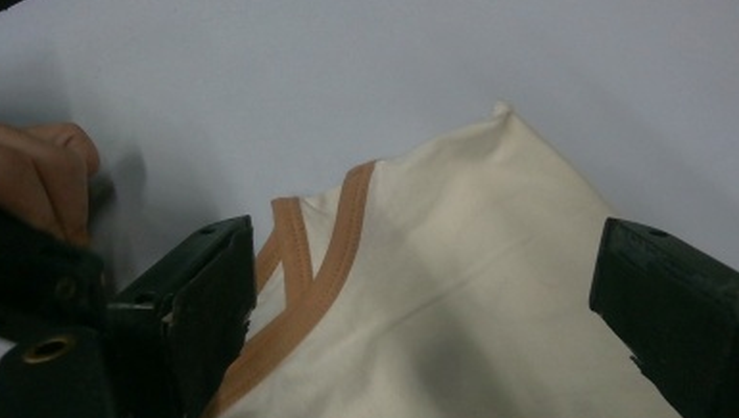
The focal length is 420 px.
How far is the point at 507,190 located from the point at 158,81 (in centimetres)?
20.5

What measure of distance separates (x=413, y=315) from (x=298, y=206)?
0.071 meters

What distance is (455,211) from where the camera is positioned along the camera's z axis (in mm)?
172

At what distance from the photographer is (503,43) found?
0.677 feet

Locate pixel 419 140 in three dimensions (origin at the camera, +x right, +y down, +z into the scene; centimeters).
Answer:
(2.3, -3.1, 19.1)

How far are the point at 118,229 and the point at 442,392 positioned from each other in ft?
0.556

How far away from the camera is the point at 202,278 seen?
72 mm

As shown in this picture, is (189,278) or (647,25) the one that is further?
(647,25)

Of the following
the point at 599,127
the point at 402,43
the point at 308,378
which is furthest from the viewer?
the point at 402,43

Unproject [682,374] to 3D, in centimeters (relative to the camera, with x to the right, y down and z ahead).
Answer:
(5.2, 2.8, 6.7)

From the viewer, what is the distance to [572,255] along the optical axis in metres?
0.155

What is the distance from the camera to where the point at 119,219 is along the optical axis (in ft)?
0.683

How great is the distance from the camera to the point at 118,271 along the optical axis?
0.195 m

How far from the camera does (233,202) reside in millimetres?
198

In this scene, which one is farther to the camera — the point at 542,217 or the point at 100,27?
the point at 100,27

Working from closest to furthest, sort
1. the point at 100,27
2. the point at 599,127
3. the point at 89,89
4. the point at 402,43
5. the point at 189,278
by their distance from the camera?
1. the point at 189,278
2. the point at 599,127
3. the point at 402,43
4. the point at 89,89
5. the point at 100,27

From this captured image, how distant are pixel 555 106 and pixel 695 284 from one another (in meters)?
0.136

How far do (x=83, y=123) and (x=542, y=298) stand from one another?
0.850 feet

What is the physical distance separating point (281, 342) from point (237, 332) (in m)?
0.083

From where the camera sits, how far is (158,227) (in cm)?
20.1

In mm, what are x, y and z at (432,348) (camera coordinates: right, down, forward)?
(23, 51, 151)

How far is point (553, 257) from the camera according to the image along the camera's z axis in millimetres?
156

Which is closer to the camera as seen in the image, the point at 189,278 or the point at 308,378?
the point at 189,278
